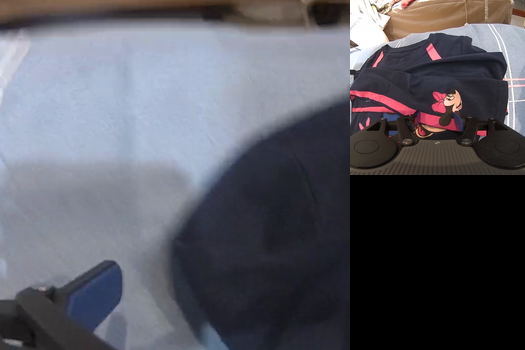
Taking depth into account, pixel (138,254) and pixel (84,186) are 4.8 centimetres apart.
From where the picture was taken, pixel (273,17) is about 110.7 centimetres away.
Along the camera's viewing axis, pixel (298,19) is 110.3 centimetres out.
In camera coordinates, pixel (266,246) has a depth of 19.0 centimetres.
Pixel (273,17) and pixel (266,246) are 108.8 centimetres apart.
